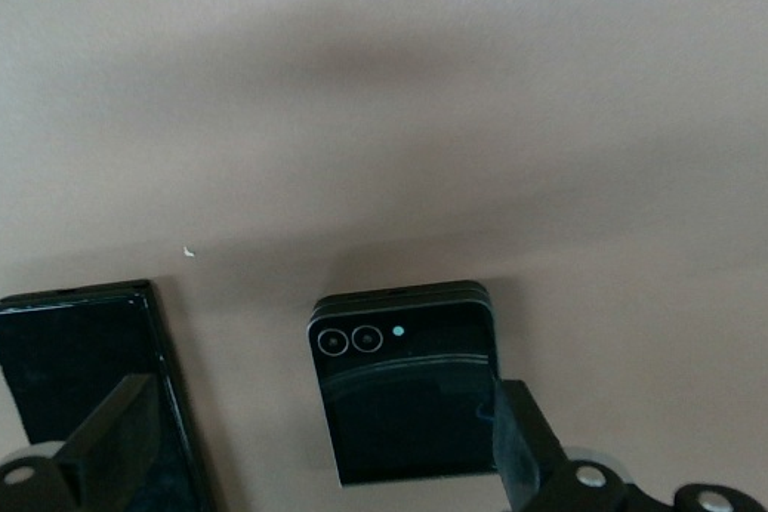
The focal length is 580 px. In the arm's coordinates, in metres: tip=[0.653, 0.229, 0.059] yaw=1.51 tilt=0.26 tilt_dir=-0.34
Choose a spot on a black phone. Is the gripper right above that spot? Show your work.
Black phone: at (407, 354)
Spot straight below the gripper: (350, 277)
Offset right in the picture ≈ 0.023 m
Offset up in the picture ≈ -0.025 m
Picture right, in the arm's axes = (cos(yaw), sin(yaw)) = (cos(1.51), sin(1.51)) = (0.061, 0.998)
Picture up, in the arm's axes = (-sin(yaw), cos(yaw)) = (-0.998, 0.061)
Move = offset right × picture right + offset up × picture up = 0.023 × (0.061, 0.998) + (-0.025) × (-0.998, 0.061) = (0.026, 0.021) m
New position = tip + move = (0.653, 0.229) + (0.026, 0.021) = (0.679, 0.250) m
Distance to move = √(0.026² + 0.021²) = 0.033 m
Lined up (within 0.02 m)? 0.033 ≥ 0.02, so no
